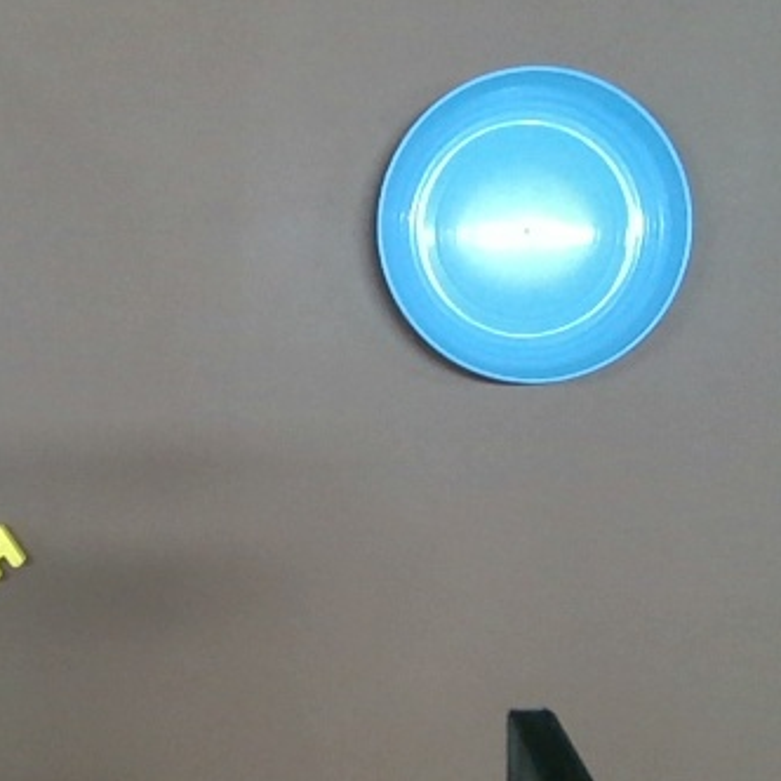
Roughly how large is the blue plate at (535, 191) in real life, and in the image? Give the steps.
Physical span ≈ 19.7 cm
Edges: (533, 67), (533, 382)
Span in the image = 382 - 67 = 315 px
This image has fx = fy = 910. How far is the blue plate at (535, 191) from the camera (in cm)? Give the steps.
Distance = focal length · physical span / span in the image = 910 · 19.7 / 315 = 56.9 cm
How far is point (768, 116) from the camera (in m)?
0.585
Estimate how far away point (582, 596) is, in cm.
61.1
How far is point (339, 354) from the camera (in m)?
0.602
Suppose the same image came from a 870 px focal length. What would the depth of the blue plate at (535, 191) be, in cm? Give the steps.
Distance = focal length · physical span / span in the image = 870 · 19.7 / 315 = 54.4 cm
